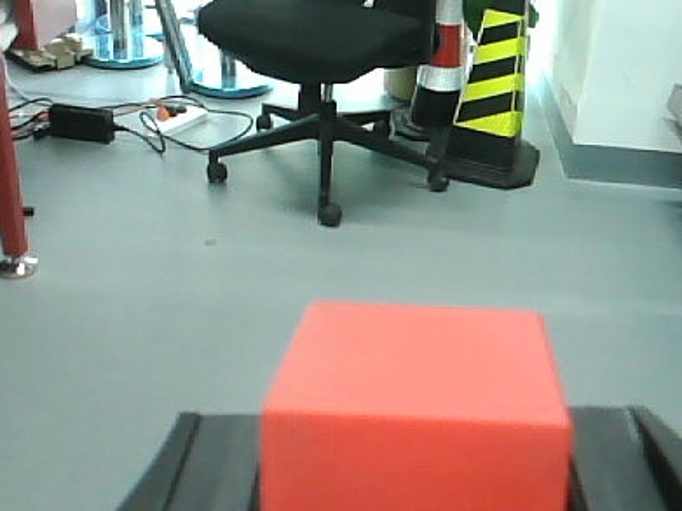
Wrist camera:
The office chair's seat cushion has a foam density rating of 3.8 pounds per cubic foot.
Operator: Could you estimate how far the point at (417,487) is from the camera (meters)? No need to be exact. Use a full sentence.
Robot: From the lens, the point at (417,487) is about 0.1 m away.
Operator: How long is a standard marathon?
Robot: A standard marathon is about 42.2 kilometres long.
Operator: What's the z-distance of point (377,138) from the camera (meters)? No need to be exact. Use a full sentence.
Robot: In this image, the depth of point (377,138) is roughly 2.4 m.
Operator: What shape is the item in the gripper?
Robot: It is shaped like a box, with flat faces and straight edges.
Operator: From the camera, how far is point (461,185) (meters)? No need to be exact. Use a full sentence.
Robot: The distance from the camera to point (461,185) is 2.5 m.
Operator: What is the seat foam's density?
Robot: 3.8 pounds per cubic foot
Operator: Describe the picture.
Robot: A red block is held between dark gripper jaws above a grey-green floor, with a black office chair, striped safety markers and some cables in the background.
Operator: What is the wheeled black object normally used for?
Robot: Sitting on
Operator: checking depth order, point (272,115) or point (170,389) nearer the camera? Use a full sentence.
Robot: Of point (272,115) and point (170,389), nearest the camera position is point (170,389).
